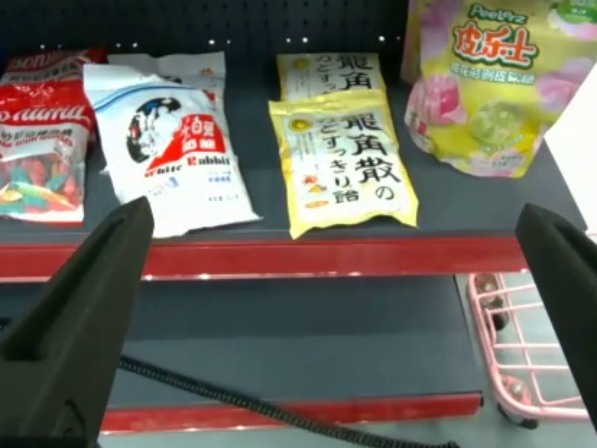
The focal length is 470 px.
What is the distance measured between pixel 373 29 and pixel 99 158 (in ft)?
1.19

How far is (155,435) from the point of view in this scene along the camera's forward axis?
0.79 meters

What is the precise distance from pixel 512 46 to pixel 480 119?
0.07m

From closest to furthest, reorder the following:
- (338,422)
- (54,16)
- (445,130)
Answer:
(445,130), (54,16), (338,422)

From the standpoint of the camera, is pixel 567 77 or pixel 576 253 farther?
pixel 567 77

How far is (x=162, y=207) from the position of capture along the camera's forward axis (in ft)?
1.40

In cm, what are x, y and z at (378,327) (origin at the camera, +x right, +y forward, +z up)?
(13.7, 79.6, -17.6)

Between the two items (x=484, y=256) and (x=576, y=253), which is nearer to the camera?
(x=576, y=253)

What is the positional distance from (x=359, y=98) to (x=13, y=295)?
2.399 feet

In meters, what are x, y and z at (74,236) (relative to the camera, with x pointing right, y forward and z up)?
(-0.210, 0.447, -0.012)

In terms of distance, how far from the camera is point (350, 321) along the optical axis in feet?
2.64

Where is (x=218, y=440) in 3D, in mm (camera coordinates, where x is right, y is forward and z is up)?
(-131, 783, -362)

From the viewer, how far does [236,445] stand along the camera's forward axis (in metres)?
0.78

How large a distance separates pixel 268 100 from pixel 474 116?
0.24m

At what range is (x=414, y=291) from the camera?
0.84 m

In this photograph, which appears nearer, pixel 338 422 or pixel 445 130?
pixel 445 130

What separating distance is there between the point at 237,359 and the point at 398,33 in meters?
0.54

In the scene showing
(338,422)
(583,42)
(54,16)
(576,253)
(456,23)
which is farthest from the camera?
(338,422)

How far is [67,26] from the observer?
23.06 inches

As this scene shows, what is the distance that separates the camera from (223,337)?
0.79m

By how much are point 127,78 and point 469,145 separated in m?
0.35

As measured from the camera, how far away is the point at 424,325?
2.611 ft

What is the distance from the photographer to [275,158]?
0.51 meters
